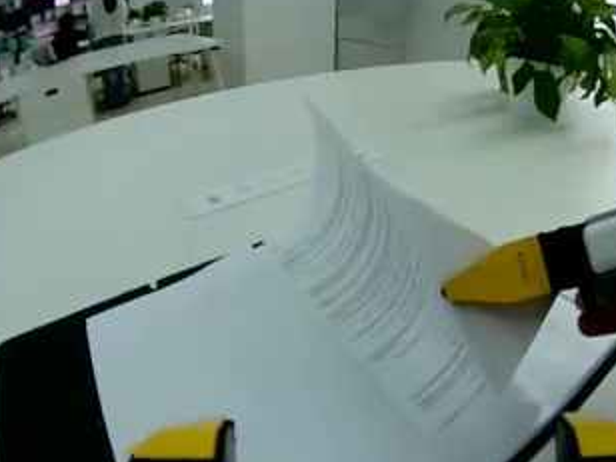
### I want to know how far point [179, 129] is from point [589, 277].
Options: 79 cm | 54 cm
79 cm

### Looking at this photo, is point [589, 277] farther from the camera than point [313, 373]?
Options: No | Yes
No

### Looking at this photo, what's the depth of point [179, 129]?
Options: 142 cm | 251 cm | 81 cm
81 cm

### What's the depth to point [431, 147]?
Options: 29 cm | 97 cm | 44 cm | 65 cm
65 cm

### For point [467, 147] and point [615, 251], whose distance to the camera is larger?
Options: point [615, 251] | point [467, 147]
point [467, 147]

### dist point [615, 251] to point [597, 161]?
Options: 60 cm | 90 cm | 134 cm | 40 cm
60 cm

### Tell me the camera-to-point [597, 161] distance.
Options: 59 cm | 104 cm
59 cm

